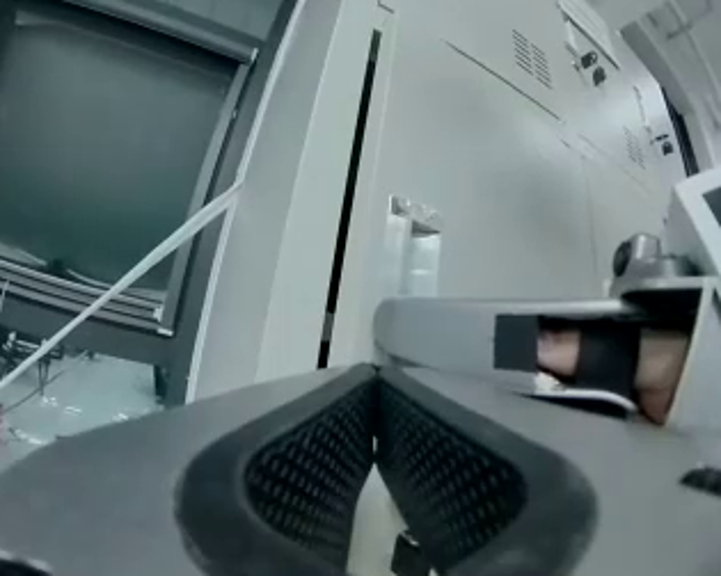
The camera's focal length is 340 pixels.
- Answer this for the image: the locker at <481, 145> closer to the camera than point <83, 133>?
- yes
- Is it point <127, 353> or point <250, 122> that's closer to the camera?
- point <127, 353>
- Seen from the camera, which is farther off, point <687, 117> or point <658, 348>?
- point <687, 117>
